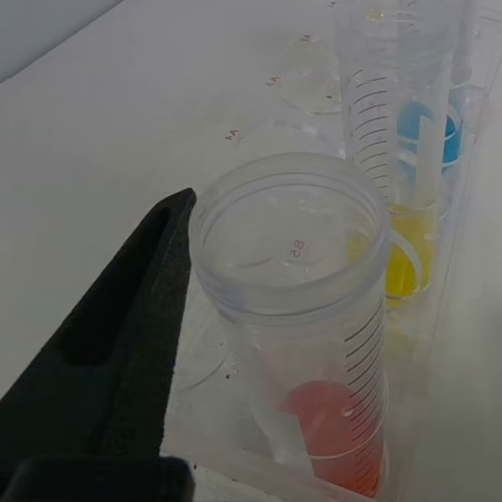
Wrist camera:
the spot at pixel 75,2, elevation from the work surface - 16 mm
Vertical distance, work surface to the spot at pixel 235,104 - 0 mm
